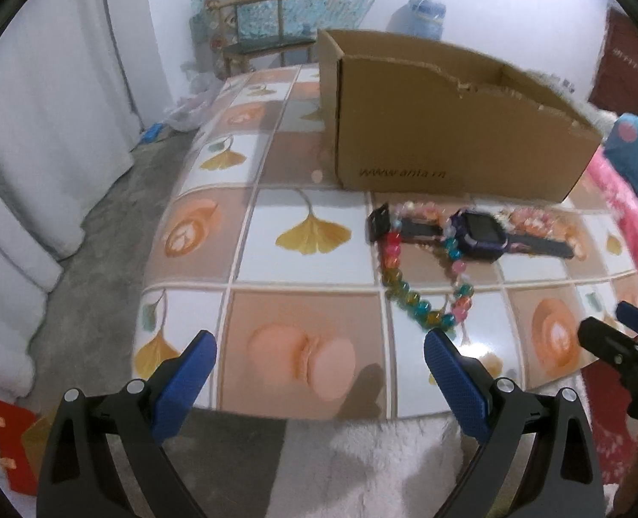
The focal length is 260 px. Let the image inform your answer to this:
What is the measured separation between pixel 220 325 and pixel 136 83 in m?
1.695

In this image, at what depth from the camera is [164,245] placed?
0.190m

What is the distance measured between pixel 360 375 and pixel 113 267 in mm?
969

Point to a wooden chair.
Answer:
[255, 36]

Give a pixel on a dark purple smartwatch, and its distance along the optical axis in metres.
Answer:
(477, 237), 0.170 metres

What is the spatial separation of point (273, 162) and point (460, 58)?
1.067ft

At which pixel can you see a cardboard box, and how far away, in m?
[452,130], 0.159 m

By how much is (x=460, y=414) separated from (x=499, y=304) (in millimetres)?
119

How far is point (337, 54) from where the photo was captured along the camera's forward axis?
127 mm

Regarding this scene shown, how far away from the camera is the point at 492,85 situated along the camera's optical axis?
0.285 meters

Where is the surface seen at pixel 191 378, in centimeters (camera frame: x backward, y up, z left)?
(-8.3, -4.5, 4.8)

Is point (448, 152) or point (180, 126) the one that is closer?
point (448, 152)

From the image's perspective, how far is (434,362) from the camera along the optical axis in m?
0.099

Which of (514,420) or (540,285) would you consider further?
(540,285)

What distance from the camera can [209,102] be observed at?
116.0 cm

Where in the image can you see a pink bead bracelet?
[533,222]

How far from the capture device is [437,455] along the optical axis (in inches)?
4.16

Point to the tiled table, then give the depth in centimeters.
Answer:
(311, 254), 18.0 centimeters

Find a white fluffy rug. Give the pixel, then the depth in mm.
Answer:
(362, 480), 104 mm

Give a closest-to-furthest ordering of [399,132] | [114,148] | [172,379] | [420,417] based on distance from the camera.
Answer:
[172,379] → [420,417] → [399,132] → [114,148]

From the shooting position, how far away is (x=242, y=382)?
0.131m

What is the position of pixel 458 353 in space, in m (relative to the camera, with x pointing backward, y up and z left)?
(-0.084, -0.036, -0.053)

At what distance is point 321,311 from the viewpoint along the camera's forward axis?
0.156 m
